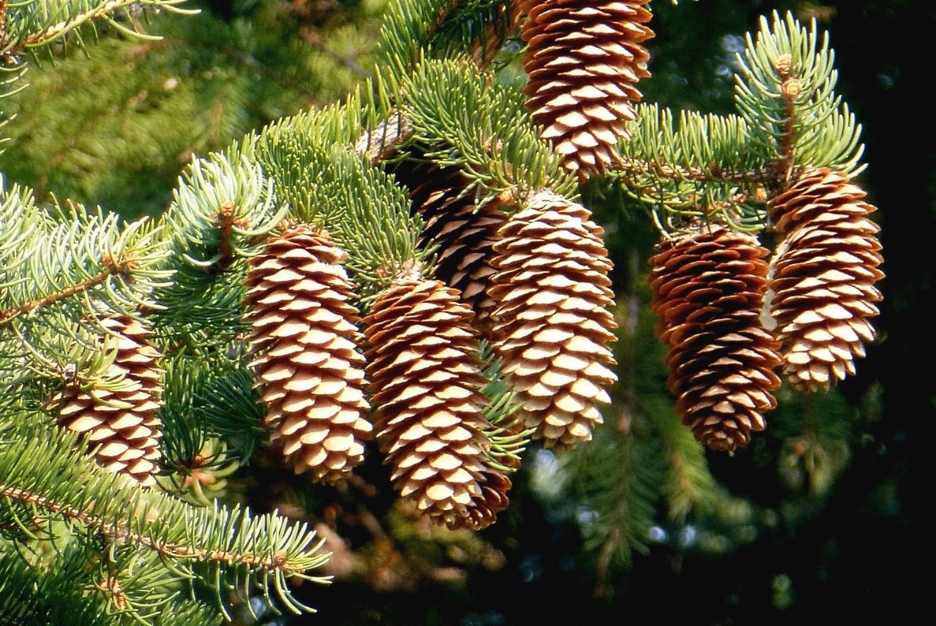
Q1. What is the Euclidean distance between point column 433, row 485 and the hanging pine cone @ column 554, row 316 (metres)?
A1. Roughly 0.087 metres.

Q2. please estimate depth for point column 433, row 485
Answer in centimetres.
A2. Roughly 66.1 centimetres.

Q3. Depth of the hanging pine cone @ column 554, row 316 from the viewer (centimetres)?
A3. Roughly 65.8 centimetres.

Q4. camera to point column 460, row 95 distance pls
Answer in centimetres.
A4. Roughly 68.7 centimetres.

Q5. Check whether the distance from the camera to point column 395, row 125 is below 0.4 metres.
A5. No.

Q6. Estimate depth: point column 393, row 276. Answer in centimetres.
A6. Roughly 71.3 centimetres.

